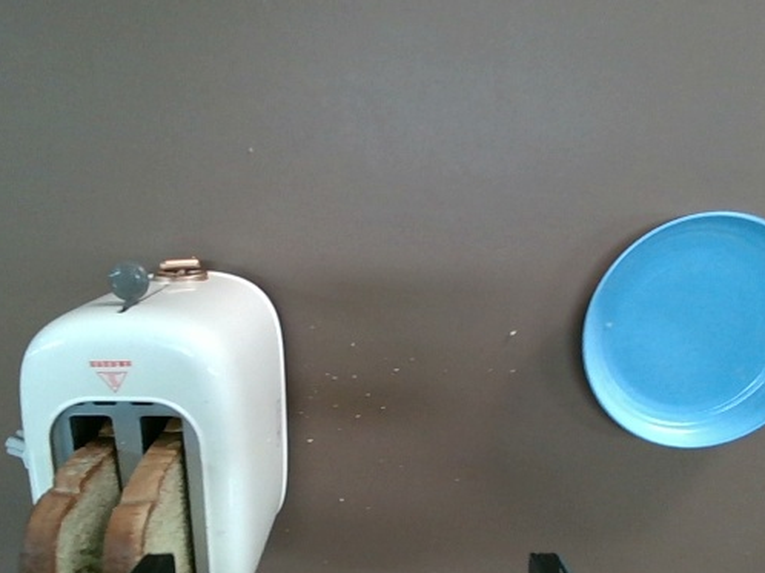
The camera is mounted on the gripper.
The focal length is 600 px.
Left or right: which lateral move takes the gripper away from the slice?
right

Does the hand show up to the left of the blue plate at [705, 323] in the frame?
Yes

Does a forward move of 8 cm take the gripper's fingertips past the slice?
No

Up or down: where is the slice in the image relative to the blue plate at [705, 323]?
down

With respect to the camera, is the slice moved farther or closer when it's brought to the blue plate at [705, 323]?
farther

